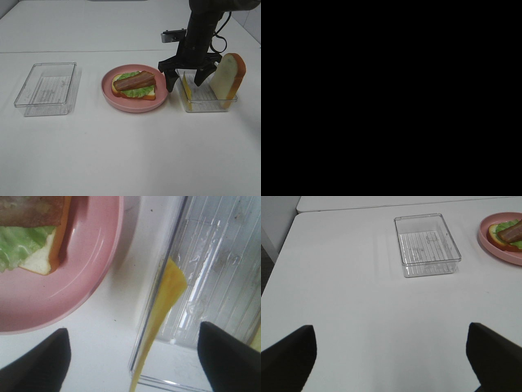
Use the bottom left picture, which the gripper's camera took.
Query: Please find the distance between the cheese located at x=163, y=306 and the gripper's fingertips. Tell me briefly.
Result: 3.1 centimeters.
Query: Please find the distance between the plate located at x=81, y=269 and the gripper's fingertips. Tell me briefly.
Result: 7.8 centimeters.
